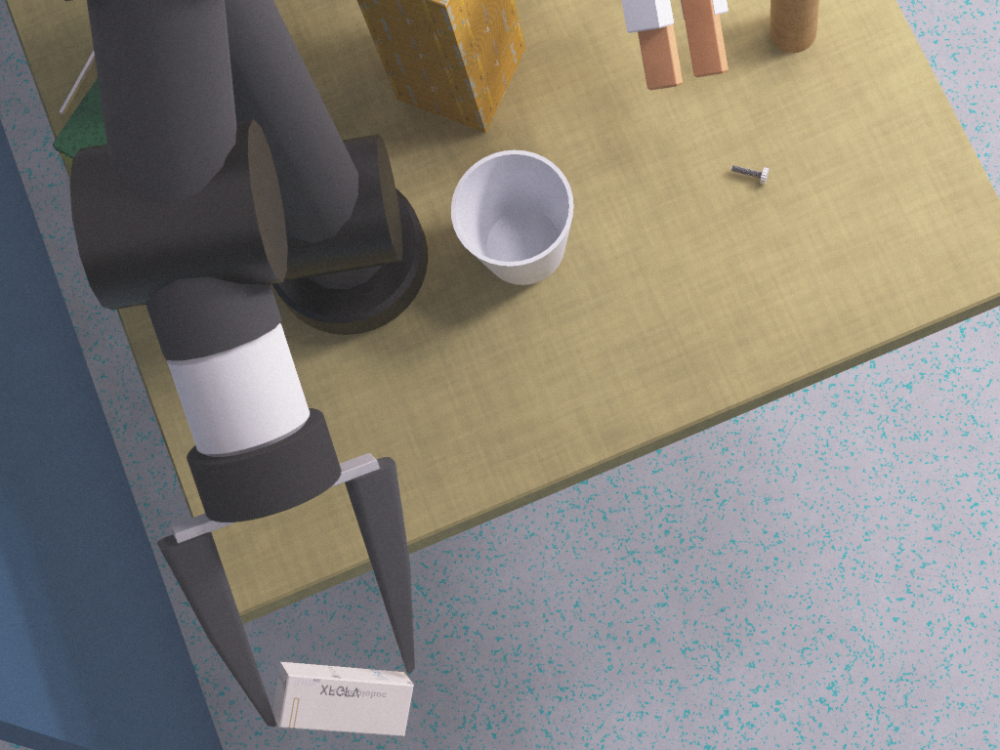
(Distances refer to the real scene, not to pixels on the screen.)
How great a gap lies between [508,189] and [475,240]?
0.045 m

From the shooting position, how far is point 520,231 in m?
1.461

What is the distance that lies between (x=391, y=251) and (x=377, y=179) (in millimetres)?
51

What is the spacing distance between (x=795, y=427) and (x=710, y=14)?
80.8 centimetres

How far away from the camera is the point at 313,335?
4.796ft

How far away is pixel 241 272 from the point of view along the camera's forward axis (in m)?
1.057

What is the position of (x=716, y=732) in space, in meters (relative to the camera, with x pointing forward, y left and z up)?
(1.994, -0.212, -0.351)

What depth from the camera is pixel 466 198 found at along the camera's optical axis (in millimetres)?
1410

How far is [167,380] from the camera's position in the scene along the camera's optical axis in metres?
1.465

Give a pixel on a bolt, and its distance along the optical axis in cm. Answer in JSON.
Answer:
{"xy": [752, 173], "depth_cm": 144.9}

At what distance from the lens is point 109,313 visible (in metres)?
2.191

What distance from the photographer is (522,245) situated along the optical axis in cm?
145.8

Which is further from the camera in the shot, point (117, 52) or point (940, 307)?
point (940, 307)

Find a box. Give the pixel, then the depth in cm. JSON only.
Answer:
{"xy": [342, 699], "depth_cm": 114.6}

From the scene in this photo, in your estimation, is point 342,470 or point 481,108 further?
point 481,108

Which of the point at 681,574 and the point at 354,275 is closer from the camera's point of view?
the point at 354,275

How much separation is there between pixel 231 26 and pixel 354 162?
0.292 meters

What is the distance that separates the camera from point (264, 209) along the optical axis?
1.061m

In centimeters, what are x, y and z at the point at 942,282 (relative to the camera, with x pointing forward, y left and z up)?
(141.8, -30.9, 6.4)
